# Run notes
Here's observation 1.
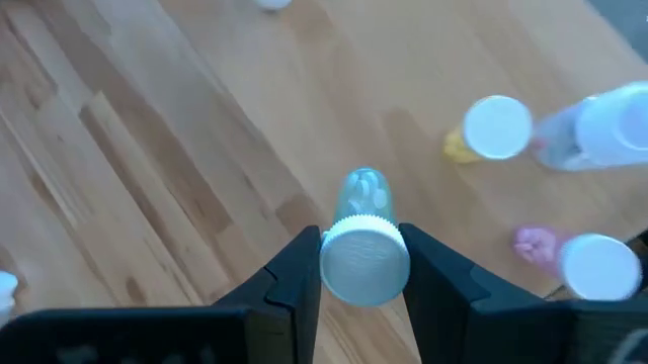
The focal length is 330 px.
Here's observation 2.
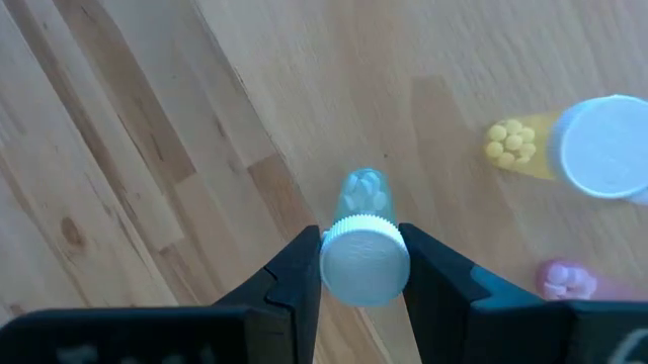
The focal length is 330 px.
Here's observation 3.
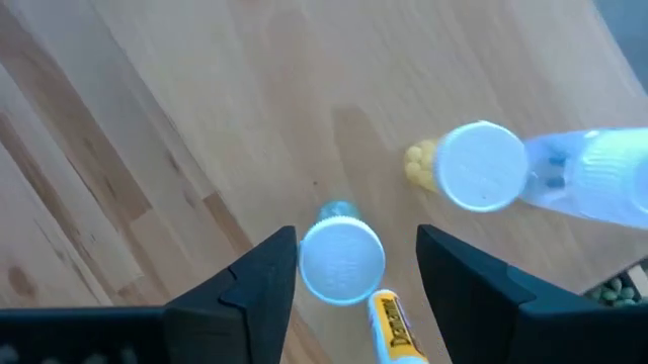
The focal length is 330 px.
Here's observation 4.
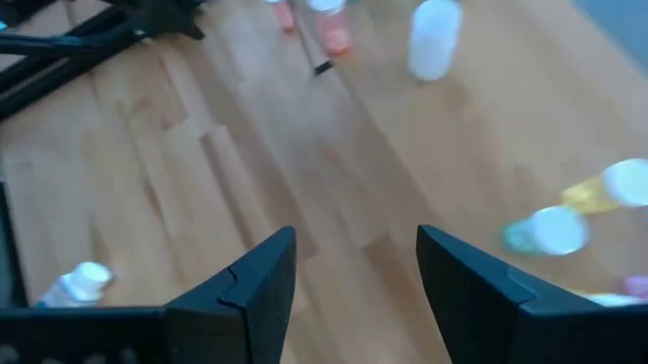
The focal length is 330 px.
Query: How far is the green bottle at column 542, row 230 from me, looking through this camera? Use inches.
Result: Along the camera's viewing axis, the green bottle at column 542, row 230 is 7.2 inches out.
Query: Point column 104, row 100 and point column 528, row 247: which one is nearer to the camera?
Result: Between point column 104, row 100 and point column 528, row 247, the one more in the foreground is point column 528, row 247.
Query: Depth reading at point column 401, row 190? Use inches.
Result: Point column 401, row 190 appears at a camera distance of 16.1 inches.
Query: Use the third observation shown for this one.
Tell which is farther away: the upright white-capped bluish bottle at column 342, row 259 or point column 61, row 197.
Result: Out of the upright white-capped bluish bottle at column 342, row 259 and point column 61, row 197, the one further from the camera is point column 61, row 197.
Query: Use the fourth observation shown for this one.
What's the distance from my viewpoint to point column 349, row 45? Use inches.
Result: In camera coordinates, point column 349, row 45 has a depth of 11.8 inches.
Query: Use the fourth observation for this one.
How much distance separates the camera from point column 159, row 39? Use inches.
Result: Along the camera's viewing axis, point column 159, row 39 is 21.0 inches out.
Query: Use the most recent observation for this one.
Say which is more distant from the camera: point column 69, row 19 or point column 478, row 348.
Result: Between point column 478, row 348 and point column 69, row 19, the one that lies farther from the camera is point column 69, row 19.
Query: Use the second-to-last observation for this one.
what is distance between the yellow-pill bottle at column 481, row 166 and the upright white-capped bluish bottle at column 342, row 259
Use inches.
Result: The distance from the yellow-pill bottle at column 481, row 166 to the upright white-capped bluish bottle at column 342, row 259 is 1.9 inches.
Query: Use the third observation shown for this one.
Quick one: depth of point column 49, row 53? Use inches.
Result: The estimated depth of point column 49, row 53 from the camera is 11.8 inches.
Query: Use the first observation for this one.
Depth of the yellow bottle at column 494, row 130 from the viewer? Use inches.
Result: The yellow bottle at column 494, row 130 lies at roughly 5.2 inches from the camera.
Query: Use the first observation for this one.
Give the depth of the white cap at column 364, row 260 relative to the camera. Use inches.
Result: The z-distance from the camera to the white cap at column 364, row 260 is 3.5 inches.
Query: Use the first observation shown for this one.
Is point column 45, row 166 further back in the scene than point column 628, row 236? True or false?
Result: True
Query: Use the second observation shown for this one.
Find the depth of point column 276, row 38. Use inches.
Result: Along the camera's viewing axis, point column 276, row 38 is 5.7 inches out.
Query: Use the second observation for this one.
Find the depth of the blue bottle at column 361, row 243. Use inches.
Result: The camera's distance to the blue bottle at column 361, row 243 comes out to 3.4 inches.
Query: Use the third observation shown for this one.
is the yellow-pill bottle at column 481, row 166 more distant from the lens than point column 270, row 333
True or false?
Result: True
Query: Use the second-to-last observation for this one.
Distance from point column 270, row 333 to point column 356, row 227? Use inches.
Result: The actual distance between point column 356, row 227 and point column 270, row 333 is close to 1.5 inches.
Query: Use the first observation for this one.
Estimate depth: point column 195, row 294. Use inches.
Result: The camera is separated from point column 195, row 294 by 14.8 inches.
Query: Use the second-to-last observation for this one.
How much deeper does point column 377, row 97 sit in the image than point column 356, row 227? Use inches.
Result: Seen from the camera, point column 377, row 97 lies further off than point column 356, row 227 by about 2.2 inches.
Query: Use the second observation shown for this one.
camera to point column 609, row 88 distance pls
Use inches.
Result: The range from the camera to point column 609, row 88 is 5.3 inches.
